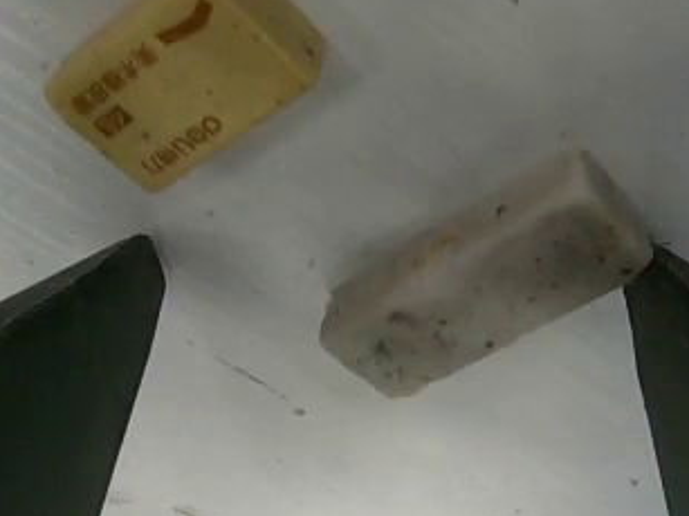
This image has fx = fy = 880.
Which side of the image would the dirty white eraser at (485, 268) move toward on its way to the yellow eraser at (185, 61), the left or the right? Left
Is the dirty white eraser at (485, 268) less than 6 cm wide? Return a boolean. True
Moving the dirty white eraser at (485, 268) toward the yellow eraser at (185, 61): up or down, as seen in the picture? Up
